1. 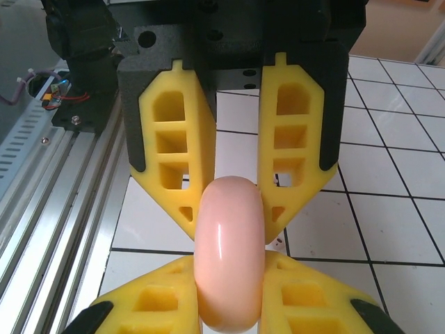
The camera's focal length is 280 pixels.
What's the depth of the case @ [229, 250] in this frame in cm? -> I'd say 7.3 cm.
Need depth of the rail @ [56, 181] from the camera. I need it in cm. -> Approximately 33.9 cm.
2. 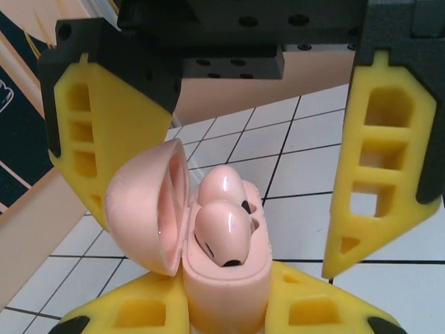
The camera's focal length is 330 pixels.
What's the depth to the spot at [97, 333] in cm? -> Somewhere near 5.8 cm.
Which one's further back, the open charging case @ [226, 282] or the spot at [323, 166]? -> The spot at [323, 166] lies farther out.
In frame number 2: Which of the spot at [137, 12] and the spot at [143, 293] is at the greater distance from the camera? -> It would be the spot at [137, 12].
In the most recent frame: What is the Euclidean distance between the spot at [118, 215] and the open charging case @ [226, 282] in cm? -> Just about 2.6 cm.
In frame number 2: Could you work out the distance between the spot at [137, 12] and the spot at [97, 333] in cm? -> Roughly 11.3 cm in a straight line.
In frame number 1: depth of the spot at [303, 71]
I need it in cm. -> About 8.5 cm.
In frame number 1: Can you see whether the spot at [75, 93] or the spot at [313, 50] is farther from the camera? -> I'd go with the spot at [75, 93].
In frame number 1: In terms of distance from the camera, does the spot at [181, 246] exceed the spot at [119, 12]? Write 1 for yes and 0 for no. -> 1
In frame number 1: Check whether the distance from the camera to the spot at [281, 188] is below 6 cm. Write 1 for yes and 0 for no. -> 0
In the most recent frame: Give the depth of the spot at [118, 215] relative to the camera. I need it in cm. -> Its depth is about 6.8 cm.
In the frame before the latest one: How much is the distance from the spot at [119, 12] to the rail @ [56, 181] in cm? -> I get 30.9 cm.
